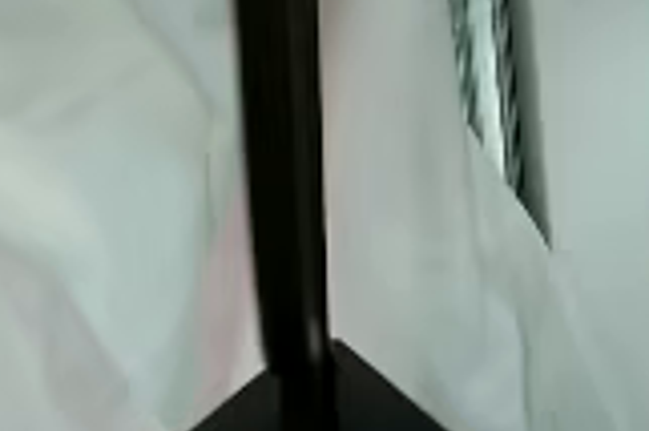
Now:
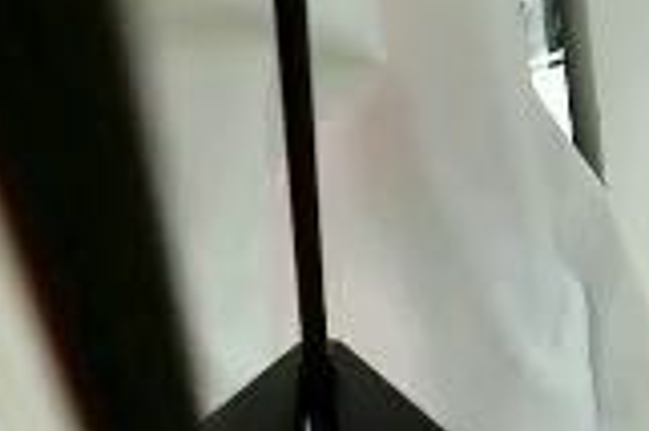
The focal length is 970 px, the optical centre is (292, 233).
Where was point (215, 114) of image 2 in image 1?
[163, 64]
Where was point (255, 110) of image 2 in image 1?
[202, 60]
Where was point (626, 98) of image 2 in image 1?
[566, 55]
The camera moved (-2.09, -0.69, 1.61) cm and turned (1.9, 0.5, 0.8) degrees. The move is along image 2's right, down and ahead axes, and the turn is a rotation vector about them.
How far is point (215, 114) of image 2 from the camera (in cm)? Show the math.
In image 1: (163, 64)
Lens distortion: small
Corrected for the turn = (163, 64) rotated by (-1.9, -0.5, -0.8) degrees = (153, 99)
Disparity in x = 153 - 215 = -62 px
Pixels from centre = 153 - 292 = -139 px
Depth = (focal length * move right - pixels from centre * move ahead) / disparity = (970 * (-2.09) - (-139) * 1.61) / (-62) = (-2027.3 - (-223.79)) / (-62) = -1803.51 / (-62) = 29.1 cm
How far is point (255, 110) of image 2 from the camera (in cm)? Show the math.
In image 1: (202, 60)
Lens distortion: small
Corrected for the turn = (202, 60) rotated by (-1.9, -0.5, -0.8) degrees = (192, 94)
Disparity in x = 192 - 255 = -63 px
Pixels from centre = 192 - 292 = -100 px
Depth = (focal length * move right - pixels from centre * move ahead) / disparity = (970 * (-2.09) - (-100) * 1.61) / (-63) = (-2027.3 - (-161)) / (-63) = -1866.3 / (-63) = 29.6 cm
